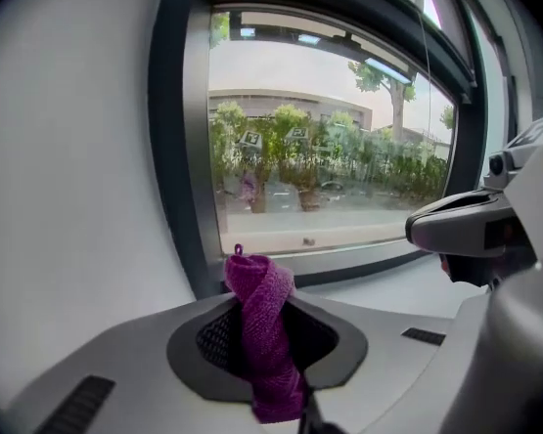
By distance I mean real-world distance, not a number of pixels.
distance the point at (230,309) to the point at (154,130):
0.19 meters
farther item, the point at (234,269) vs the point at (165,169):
the point at (165,169)
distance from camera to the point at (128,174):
0.10 meters
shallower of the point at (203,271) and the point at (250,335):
the point at (250,335)
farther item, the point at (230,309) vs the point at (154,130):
the point at (154,130)
